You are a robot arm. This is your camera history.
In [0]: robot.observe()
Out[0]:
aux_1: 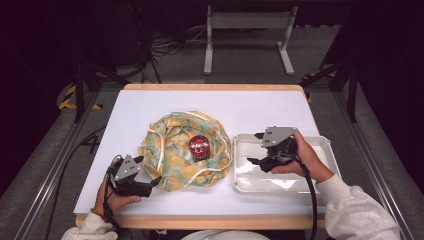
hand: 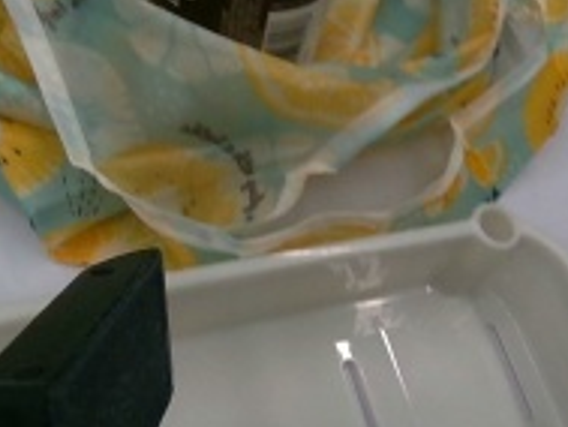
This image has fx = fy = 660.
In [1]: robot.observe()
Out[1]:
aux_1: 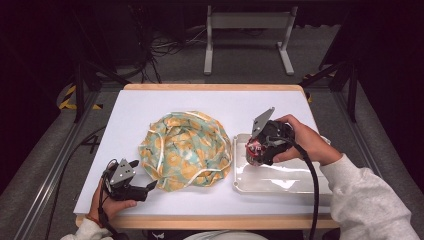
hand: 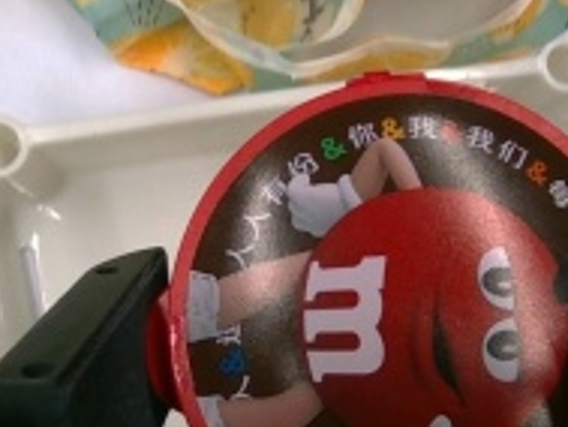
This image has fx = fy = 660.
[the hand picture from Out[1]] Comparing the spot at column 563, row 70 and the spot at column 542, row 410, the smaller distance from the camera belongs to the spot at column 542, row 410.
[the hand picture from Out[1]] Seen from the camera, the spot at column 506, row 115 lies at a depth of 3.2 inches.
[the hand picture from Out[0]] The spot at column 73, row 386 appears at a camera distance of 2.7 inches.
